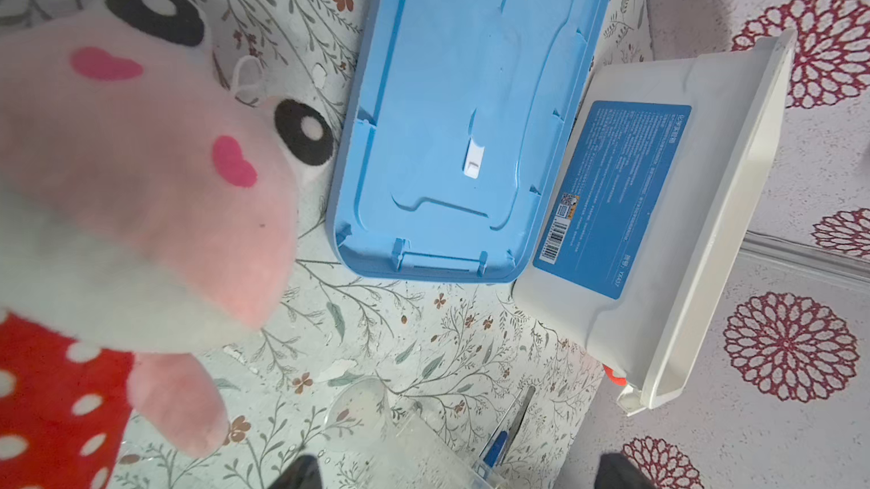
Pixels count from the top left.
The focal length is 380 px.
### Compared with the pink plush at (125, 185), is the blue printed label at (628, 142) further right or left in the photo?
Right.

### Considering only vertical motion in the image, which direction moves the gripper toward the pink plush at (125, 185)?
Up.

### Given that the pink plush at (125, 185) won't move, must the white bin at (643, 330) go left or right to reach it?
Left.

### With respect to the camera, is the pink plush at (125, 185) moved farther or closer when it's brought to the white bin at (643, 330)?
Farther.

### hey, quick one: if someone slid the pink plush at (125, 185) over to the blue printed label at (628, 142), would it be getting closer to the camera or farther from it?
Farther.

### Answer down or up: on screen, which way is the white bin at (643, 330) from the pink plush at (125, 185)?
Down.

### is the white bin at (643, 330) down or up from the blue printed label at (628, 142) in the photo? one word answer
Down.

